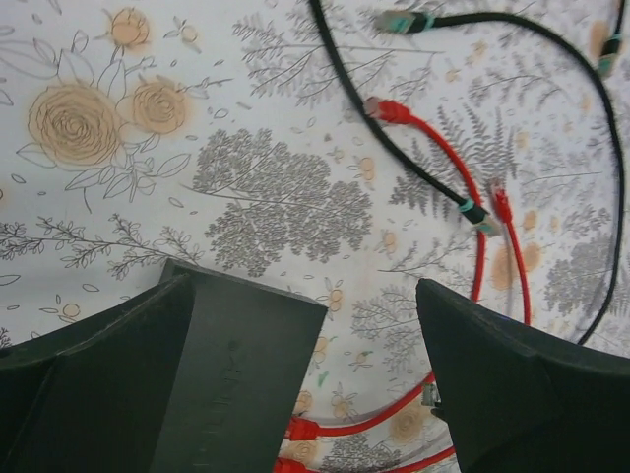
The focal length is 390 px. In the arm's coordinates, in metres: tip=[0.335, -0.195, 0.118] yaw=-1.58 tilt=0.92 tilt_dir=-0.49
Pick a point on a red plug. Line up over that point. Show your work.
Red plug: pixel (388, 110)
Where the gripper would land: (221, 257)
Gap right in the picture ≈ 0.105 m
Gap up in the picture ≈ 0.094 m
Picture right, in the arm's axes = (cos(yaw), sin(yaw)) = (cos(-1.58), sin(-1.58)) = (-0.009, -1.000)
Picture up, in the arm's axes = (-sin(yaw), cos(yaw)) = (1.000, -0.009)
Move = gap right * picture right + gap up * picture up = 0.105 * (-0.009, -1.000) + 0.094 * (1.000, -0.009) = (0.093, -0.106) m
Goal = tip + move = (0.335, -0.195) + (0.093, -0.106) = (0.428, -0.301) m
Length of the move = sqrt(0.093^2 + (-0.106)^2) = 0.141 m
Already lined up (within 0.02 m)? 0.141 >= 0.02, so no
